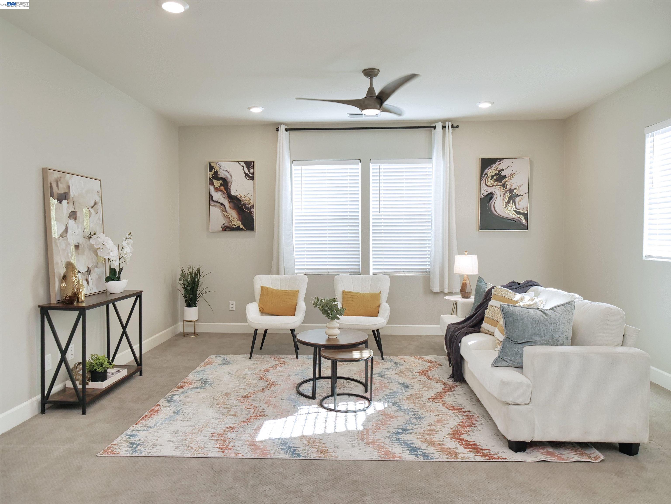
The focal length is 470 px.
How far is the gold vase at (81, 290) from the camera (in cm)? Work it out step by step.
Endpoints: (81, 279), (80, 302)
Physical span ≈ 18.3 cm
Span in the image = sqrt((81 - 80)^2 + (302 - 279)^2) = 23 px
Depth = focal length * physical span / span in the image = 470 * 18.3 / 23 = 374.0 cm
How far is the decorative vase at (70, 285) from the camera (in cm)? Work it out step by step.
Endpoints: (70, 261), (68, 304)
Physical span ≈ 32.1 cm
Span in the image = sqrt((70 - 68)^2 + (304 - 261)^2) = 43 px
Depth = focal length * physical span / span in the image = 470 * 32.1 / 43 = 350.9 cm
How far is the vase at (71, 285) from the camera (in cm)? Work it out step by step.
Endpoints: (70, 261), (69, 304)
Physical span ≈ 32.2 cm
Span in the image = sqrt((70 - 69)^2 + (304 - 261)^2) = 43 px
Depth = focal length * physical span / span in the image = 470 * 32.2 / 43 = 352.0 cm
